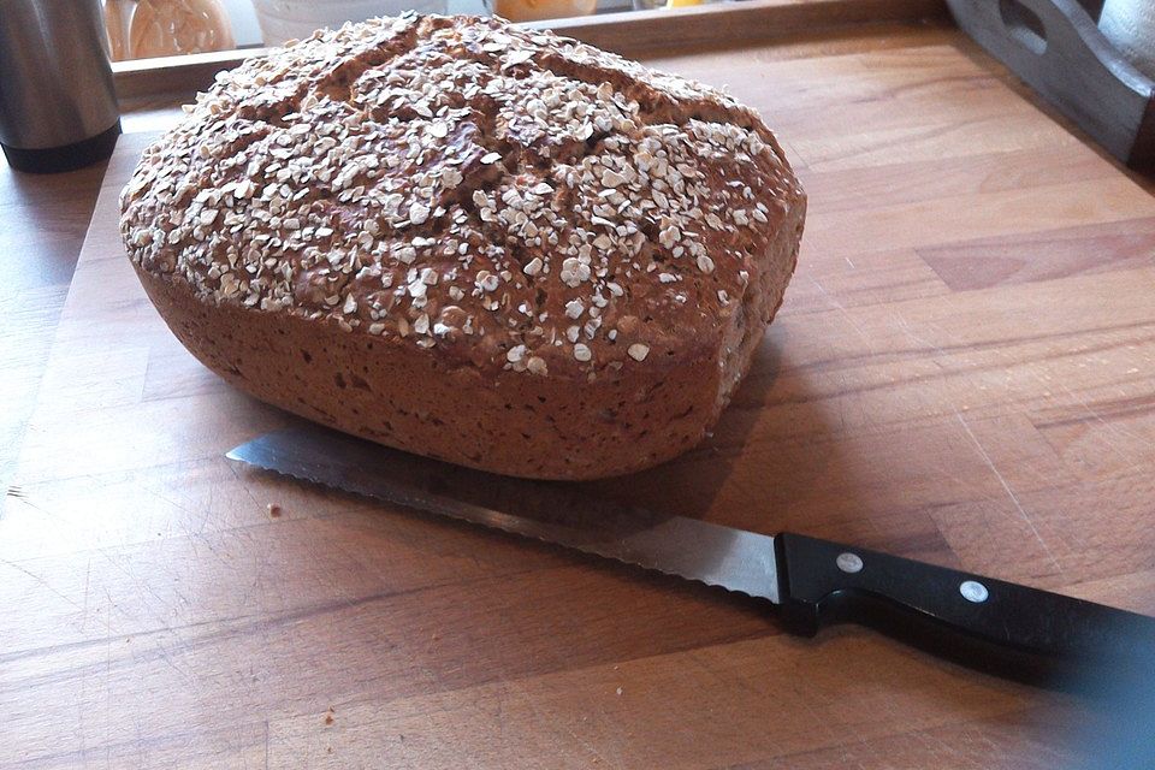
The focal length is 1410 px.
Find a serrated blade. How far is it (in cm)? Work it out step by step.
Position in the image: (525, 508)
Endpoints: (231, 450), (775, 570)
Apparent size = sqrt((775 - 231)**2 + (570 - 450)**2) = 557 px
Actual size ~ 19.7 cm
Depth = focal length * actual size / apparent size = 1410 * 19.7 / 557 = 49.9 cm
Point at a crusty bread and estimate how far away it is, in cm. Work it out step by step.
Position in the image: (473, 242)
Endpoints: (122, 203), (786, 280)
Apparent size = sqrt((786 - 122)**2 + (280 - 203)**2) = 668 px
Actual size ~ 23.5 cm
Depth = focal length * actual size / apparent size = 1410 * 23.5 / 668 = 49.6 cm
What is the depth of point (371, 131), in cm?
51.1
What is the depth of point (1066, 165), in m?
0.67
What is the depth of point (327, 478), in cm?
51.4
